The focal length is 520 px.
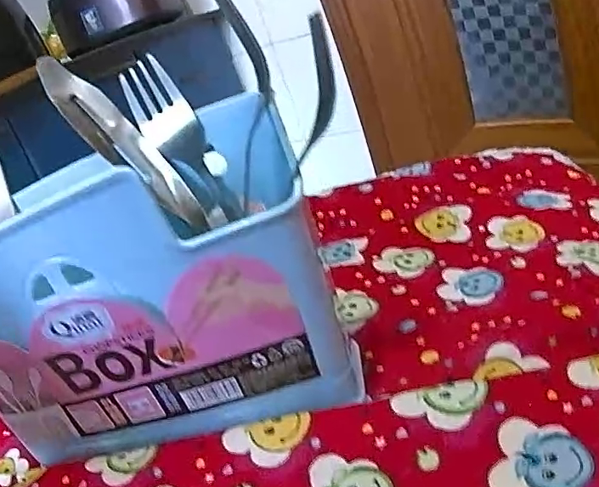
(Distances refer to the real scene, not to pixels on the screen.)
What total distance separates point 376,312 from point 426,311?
2.9cm

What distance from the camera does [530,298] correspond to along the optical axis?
25.7 centimetres

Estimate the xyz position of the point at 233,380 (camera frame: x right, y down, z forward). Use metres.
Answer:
(-0.028, 0.058, 0.215)

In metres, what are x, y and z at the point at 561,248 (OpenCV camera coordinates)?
(0.155, -0.006, 0.287)

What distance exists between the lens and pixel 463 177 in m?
0.39

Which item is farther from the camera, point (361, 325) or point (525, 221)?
point (525, 221)

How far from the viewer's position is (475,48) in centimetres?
118.7

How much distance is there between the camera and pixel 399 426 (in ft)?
0.62

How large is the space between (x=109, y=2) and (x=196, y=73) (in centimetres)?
28.9

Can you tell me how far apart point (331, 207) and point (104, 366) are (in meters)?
0.24

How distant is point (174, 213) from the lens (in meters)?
0.22

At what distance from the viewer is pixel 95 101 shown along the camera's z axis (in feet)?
0.73

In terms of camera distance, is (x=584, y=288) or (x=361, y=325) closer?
(x=584, y=288)

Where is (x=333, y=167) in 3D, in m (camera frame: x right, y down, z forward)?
(0.098, -0.224, 1.517)

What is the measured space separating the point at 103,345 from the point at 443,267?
20.4cm

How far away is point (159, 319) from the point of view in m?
0.20

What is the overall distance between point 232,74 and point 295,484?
1351 millimetres

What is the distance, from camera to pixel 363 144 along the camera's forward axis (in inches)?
57.03

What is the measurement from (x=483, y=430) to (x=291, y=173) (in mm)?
124

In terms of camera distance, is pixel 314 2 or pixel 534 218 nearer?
pixel 534 218

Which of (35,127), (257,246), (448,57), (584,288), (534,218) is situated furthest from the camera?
(448,57)

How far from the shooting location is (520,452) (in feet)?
0.54

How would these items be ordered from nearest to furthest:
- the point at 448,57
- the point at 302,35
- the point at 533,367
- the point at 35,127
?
the point at 533,367, the point at 35,127, the point at 448,57, the point at 302,35
